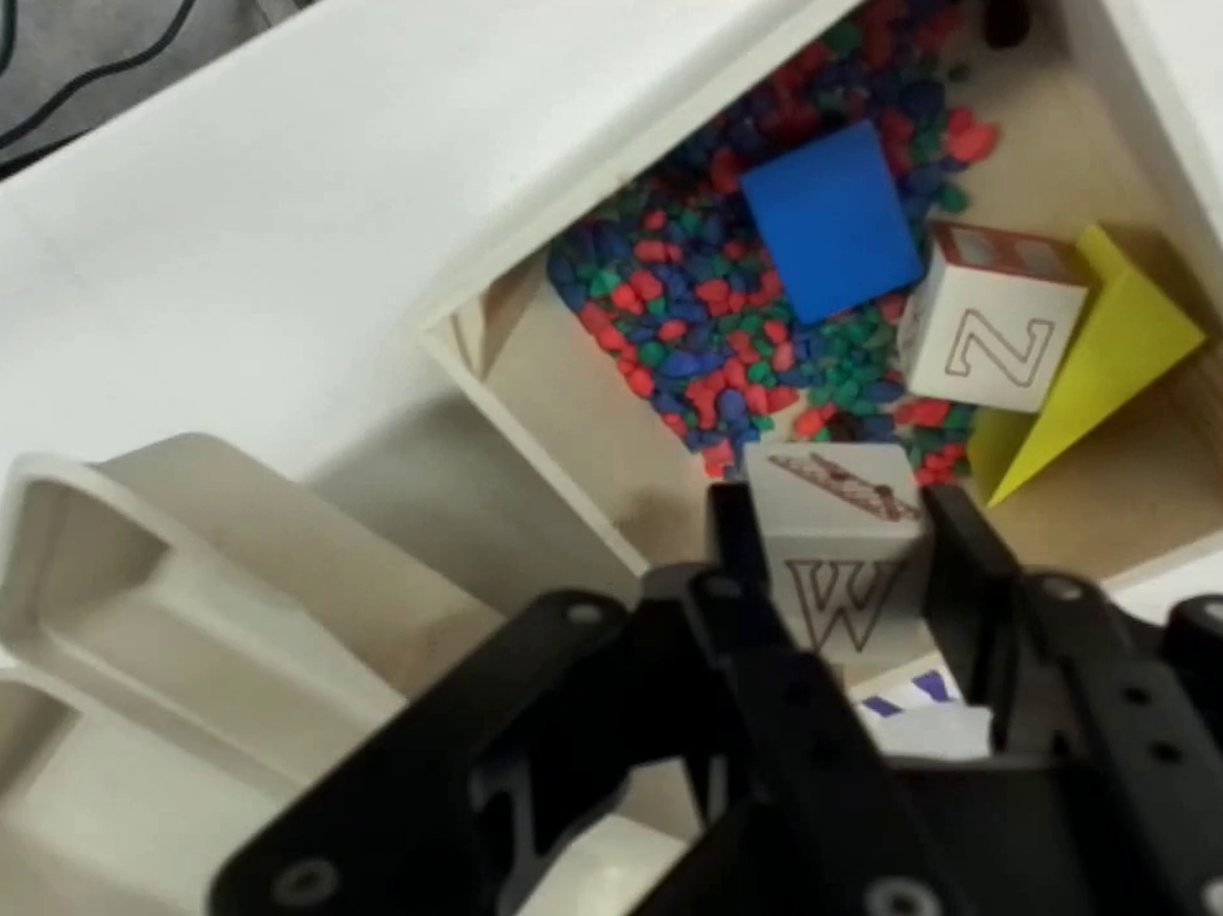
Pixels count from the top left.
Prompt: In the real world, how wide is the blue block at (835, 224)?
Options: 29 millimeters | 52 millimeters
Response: 29 millimeters

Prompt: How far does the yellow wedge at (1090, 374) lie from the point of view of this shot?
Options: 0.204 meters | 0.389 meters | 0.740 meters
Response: 0.204 meters

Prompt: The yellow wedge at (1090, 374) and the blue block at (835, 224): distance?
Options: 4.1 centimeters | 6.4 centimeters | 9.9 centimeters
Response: 6.4 centimeters

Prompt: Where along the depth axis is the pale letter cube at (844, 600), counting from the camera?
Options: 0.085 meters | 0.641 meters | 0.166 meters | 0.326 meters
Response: 0.166 meters

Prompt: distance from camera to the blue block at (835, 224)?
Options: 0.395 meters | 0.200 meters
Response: 0.200 meters

